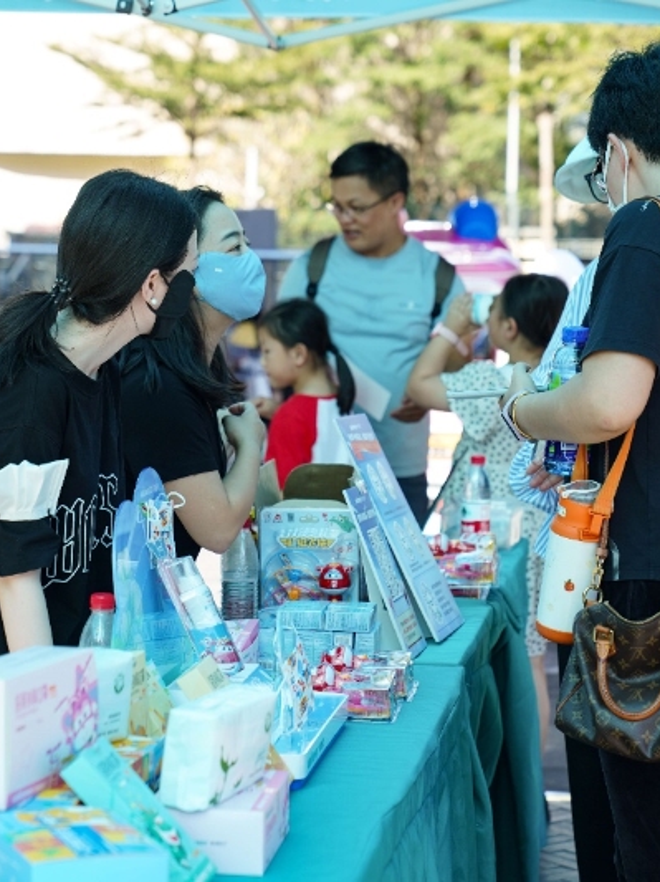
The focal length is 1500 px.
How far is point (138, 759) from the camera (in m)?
1.738
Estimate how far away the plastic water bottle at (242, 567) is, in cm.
278.3
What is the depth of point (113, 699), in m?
1.764
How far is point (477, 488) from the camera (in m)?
3.879
